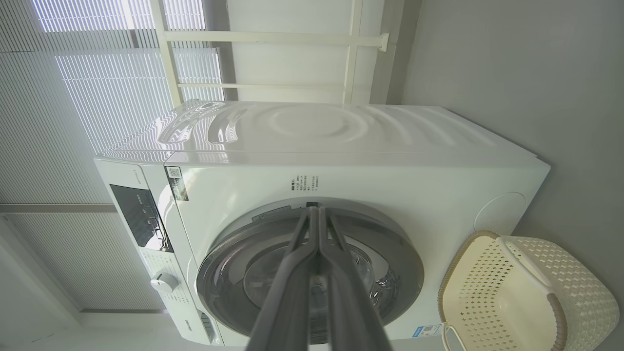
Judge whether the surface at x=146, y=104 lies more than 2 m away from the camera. Nope.
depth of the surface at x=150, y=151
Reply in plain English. It's 0.423 m away.
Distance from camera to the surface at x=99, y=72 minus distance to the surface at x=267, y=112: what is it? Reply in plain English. The surface at x=99, y=72 is 0.648 m farther back.
